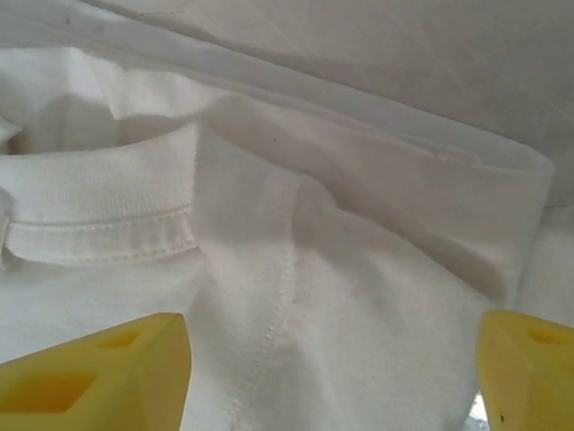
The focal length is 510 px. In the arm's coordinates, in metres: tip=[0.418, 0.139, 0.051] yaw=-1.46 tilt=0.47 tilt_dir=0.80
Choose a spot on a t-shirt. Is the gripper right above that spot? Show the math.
T-shirt: pixel (303, 262)
Going straight down, the gripper lands at: (360, 296)
Error right in the image ≈ -0.013 m
Error up in the image ≈ 0.007 m
Image right, in the arm's axes = (cos(yaw), sin(yaw)) = (cos(-1.46), sin(-1.46)) = (0.111, -0.994)
Image up, in the arm's axes = (-sin(yaw), cos(yaw)) = (0.994, 0.111)
Move = error right × image right + error up × image up = -0.013 × (0.111, -0.994) + 0.007 × (0.994, 0.111) = (0.006, 0.014) m
Goal = tip + move = (0.418, 0.139) + (0.006, 0.014) = (0.424, 0.153) m
Length of the move = √(0.006² + 0.014²) = 0.015 m
Lined up (within 0.02 m)? 0.015 < 0.02, so yes
